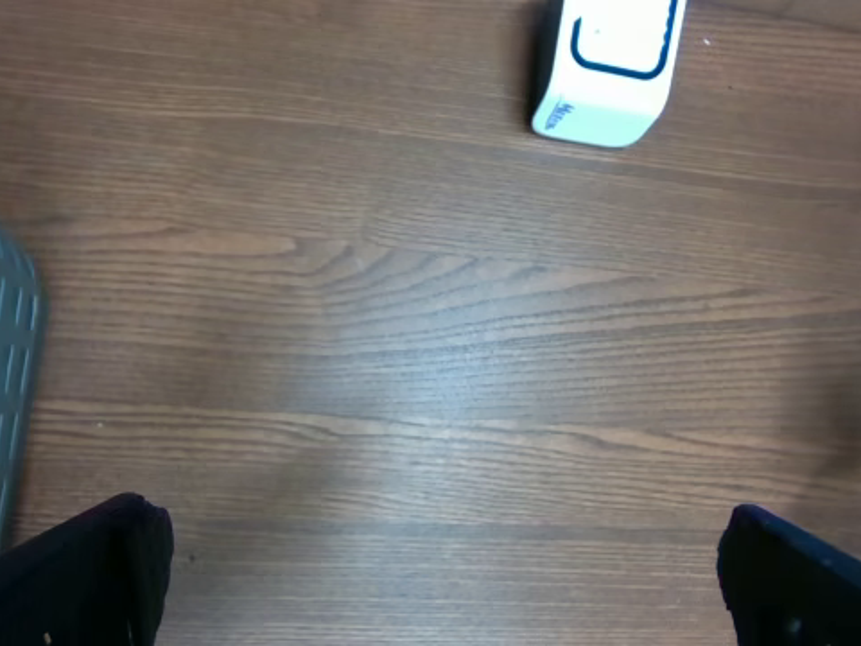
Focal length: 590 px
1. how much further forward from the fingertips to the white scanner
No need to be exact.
around 38 cm
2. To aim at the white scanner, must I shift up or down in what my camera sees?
up
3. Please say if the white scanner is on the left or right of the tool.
right
